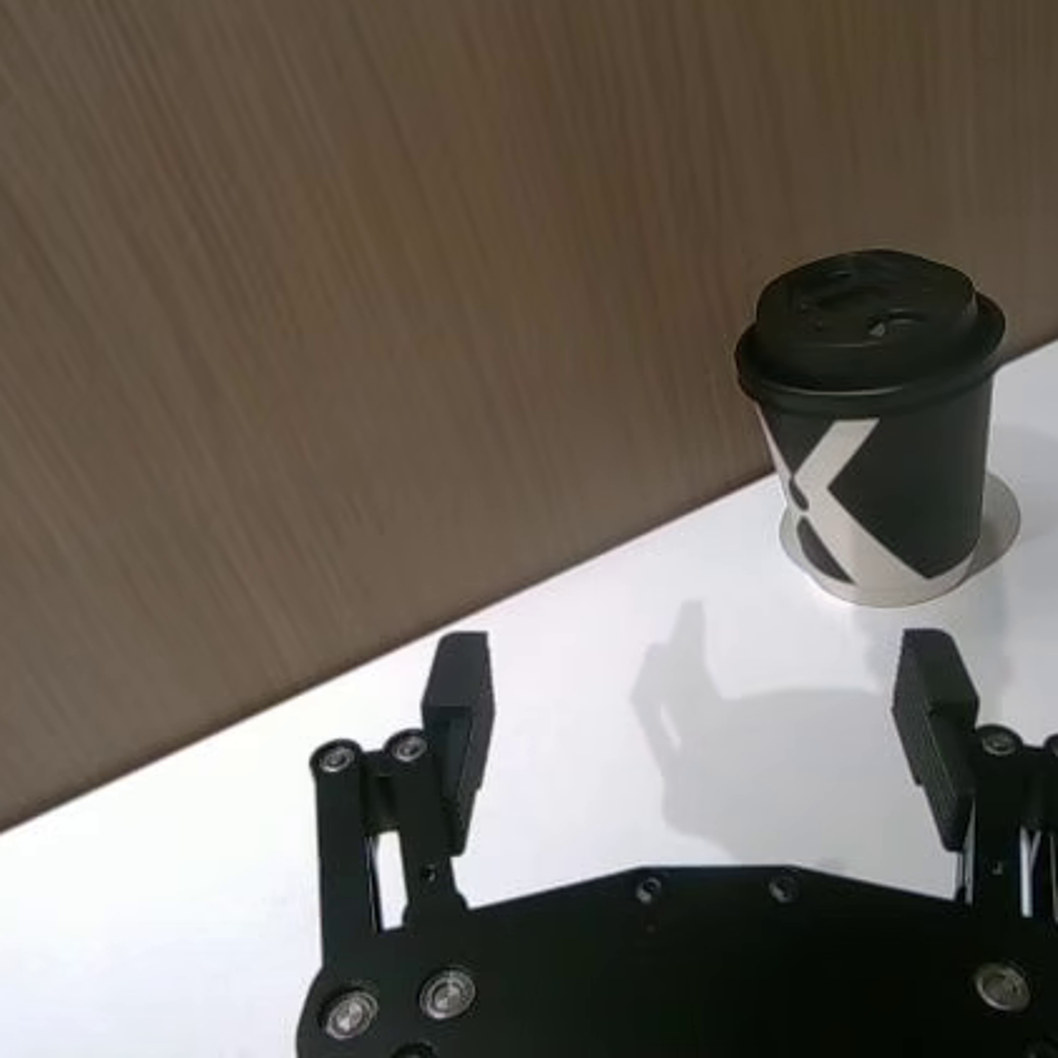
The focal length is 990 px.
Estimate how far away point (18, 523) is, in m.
0.314
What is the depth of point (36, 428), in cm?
30.7
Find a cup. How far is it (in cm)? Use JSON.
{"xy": [865, 355], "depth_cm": 29.6}
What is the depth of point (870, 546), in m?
0.334
